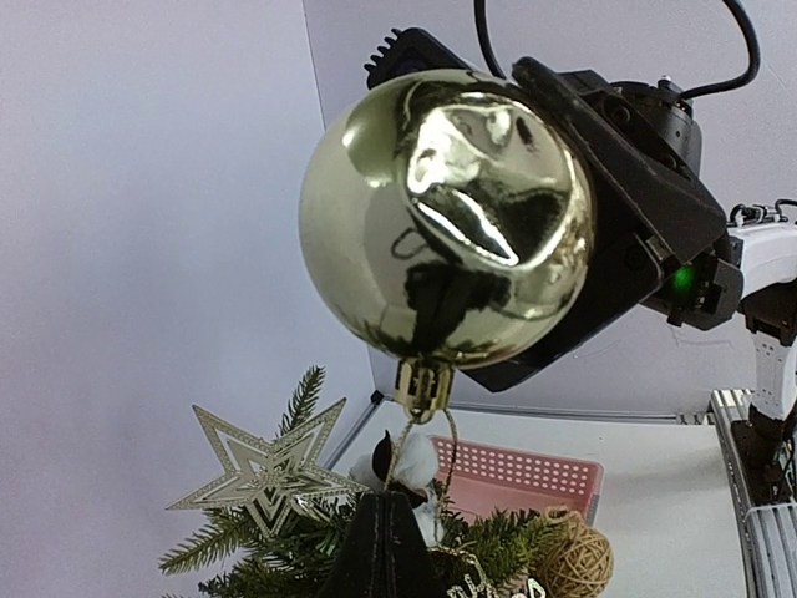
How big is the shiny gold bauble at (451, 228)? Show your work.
True size ≈ 5.0 cm
Edges: (348, 111), (545, 335)
Size in the image = √((545 - 348)² + (335 - 111)²) = 298 px
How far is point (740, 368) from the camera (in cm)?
61.9
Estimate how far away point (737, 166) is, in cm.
50.6
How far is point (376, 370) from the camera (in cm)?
95.4
